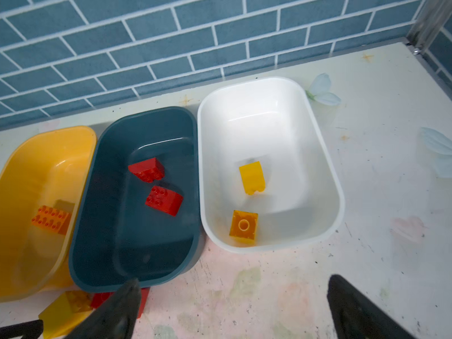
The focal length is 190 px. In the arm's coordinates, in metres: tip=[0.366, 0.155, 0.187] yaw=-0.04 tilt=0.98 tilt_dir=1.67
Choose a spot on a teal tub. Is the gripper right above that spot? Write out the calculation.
Teal tub: pixel (97, 190)
Going straight down, the gripper lands at: (255, 286)
Gap right in the picture ≈ -0.222 m
Gap up in the picture ≈ 0.116 m
Picture right, in the arm's axes = (cos(yaw), sin(yaw)) = (cos(-0.04), sin(-0.04)) = (0.999, -0.040)
Picture up, in the arm's axes = (-sin(yaw), cos(yaw)) = (0.040, 0.999)
Move = gap right × picture right + gap up × picture up = -0.222 × (0.999, -0.040) + 0.116 × (0.040, 0.999) = (-0.217, 0.125) m
New position = tip + move = (0.366, 0.155) + (-0.217, 0.125) = (0.149, 0.280) m
Length of the move = √((-0.217)² + 0.125²) = 0.250 m
Lined up (within 0.02 m)? 0.250 ≥ 0.02, so no
